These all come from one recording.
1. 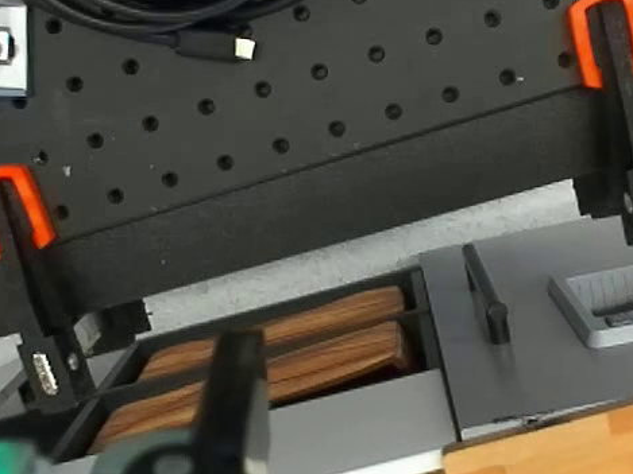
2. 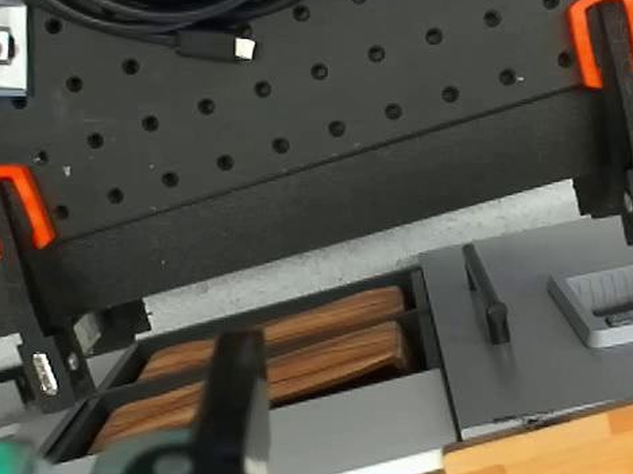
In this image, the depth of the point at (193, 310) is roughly 1207 millimetres.
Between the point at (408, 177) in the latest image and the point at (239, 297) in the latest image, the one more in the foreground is the point at (408, 177) in the latest image.
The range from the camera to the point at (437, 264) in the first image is 1057 millimetres.
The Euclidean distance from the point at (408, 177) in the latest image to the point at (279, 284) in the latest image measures 750 millimetres.
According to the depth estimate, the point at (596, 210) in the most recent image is 476 millimetres from the camera.
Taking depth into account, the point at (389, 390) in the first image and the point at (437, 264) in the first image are 317 millimetres apart.
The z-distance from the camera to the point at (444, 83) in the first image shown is 434 millimetres.
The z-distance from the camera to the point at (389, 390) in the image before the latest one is 762 millimetres.
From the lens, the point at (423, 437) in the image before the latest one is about 659 millimetres away.
